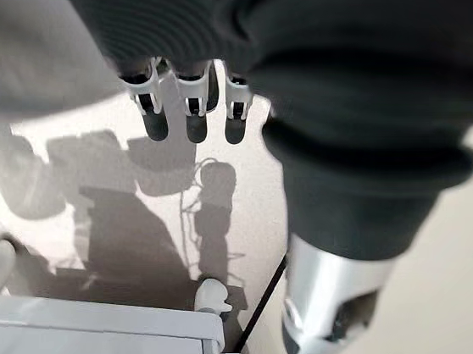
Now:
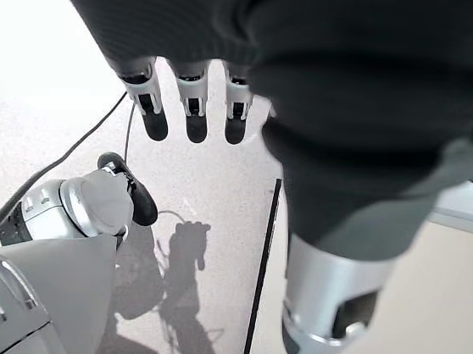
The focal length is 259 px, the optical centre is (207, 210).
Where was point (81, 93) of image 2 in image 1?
out of view
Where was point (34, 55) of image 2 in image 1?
out of view
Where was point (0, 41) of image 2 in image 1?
out of view
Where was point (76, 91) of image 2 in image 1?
out of view
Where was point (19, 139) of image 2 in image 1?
out of view
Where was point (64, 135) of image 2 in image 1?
out of view
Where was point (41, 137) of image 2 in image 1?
out of view
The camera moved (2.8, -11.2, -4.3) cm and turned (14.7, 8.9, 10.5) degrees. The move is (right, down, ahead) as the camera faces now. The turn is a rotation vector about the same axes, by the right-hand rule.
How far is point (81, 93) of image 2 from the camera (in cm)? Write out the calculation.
Match in image 1: out of view, so can't triangulate
Depth by eye ≈ 54.9 cm
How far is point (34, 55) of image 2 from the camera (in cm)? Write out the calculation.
Match in image 1: out of view, so can't triangulate
Depth by eye ≈ 52.1 cm
